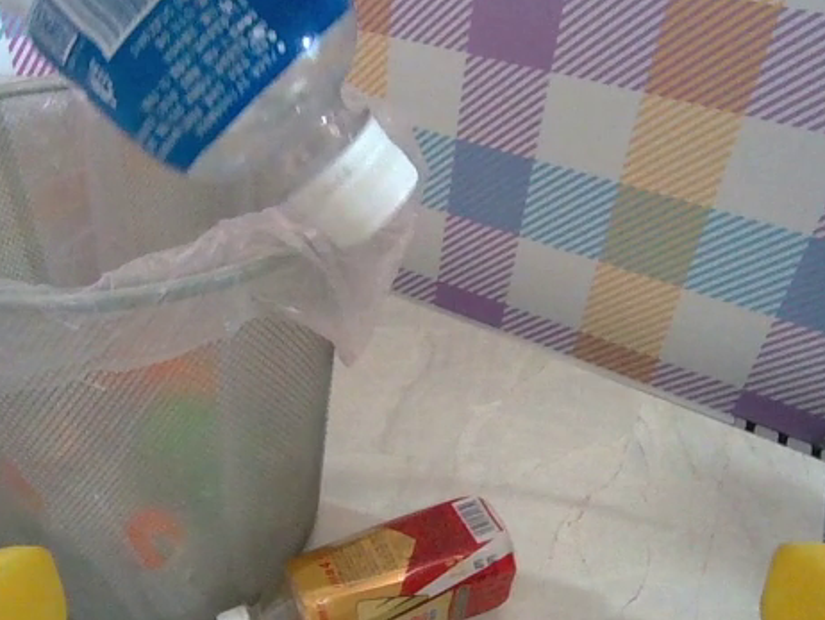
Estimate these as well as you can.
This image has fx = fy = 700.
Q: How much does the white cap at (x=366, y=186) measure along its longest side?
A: Around 3.0 cm long.
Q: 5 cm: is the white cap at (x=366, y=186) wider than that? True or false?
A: False
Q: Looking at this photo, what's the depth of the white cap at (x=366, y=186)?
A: Its depth is about 17.6 cm.
